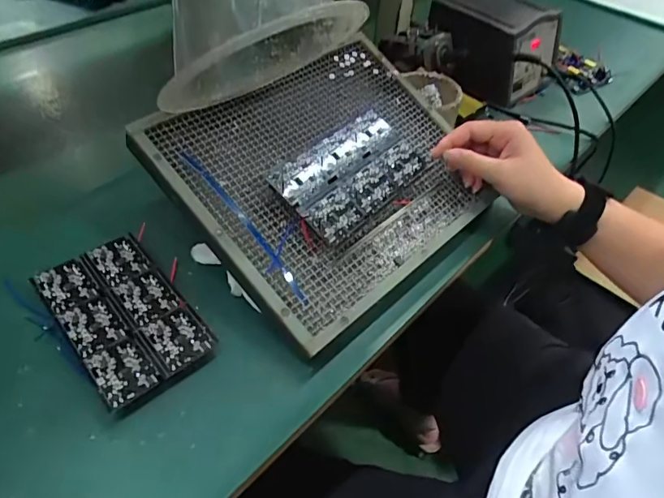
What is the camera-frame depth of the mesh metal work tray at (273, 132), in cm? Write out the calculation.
Edge pixels: (129, 124), (321, 352)
Physical span parallel to the image plane ~ 28.6 cm
Apparent span = sqrt((321 - 129)**2 + (352 - 124)**2) = 298 px
Focal length ~ 480 px
Depth = focal length * physical span / apparent span = 480 * 28.6 / 298 = 46.1 cm
